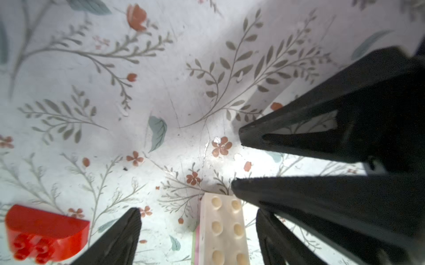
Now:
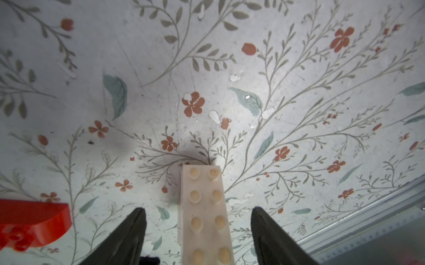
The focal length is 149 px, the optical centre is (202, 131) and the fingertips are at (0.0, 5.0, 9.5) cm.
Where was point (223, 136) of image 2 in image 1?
[244, 177]
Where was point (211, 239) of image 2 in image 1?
out of view
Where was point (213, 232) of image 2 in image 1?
out of view
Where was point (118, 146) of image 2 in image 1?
[148, 175]
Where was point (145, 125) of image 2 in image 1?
[176, 160]
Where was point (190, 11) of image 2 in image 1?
[230, 75]
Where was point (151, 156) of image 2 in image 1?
[175, 187]
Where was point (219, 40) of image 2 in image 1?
[251, 98]
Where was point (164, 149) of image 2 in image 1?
[188, 182]
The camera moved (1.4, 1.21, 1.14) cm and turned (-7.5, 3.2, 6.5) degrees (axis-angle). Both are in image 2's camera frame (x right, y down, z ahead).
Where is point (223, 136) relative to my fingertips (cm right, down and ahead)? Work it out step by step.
Match in image 1: (244, 177)
Lens distortion: small, but non-square pixels can throw off triangulation
Depth by eye ≈ 11.6 cm
Right of the camera = (x - centre x) × depth / focal length = (223 - 202) × 11.6 / 149 = 1.6 cm
Down from the camera = (y - centre y) × depth / focal length = (136 - 131) × 11.6 / 149 = 0.4 cm
From the fingertips = (right, down, depth) - fingertips = (1.6, 0.4, 11.6) - (0.0, 5.0, 9.5) = (1.6, -4.6, 2.1) cm
Would closing now pinch that exact spot? no
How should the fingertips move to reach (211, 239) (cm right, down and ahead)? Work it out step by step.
Match in image 1: out of view, so can't triangulate
Depth by eye ≈ 8.8 cm
Right of the camera ≈ 0.5 cm
Down from the camera ≈ 6.0 cm
From the fingertips = (right, down, depth) - fingertips = (0.5, 6.0, 8.8) - (0.0, 5.0, 9.5) = (0.5, 1.0, -0.7) cm
Would closing now pinch that exact spot? yes
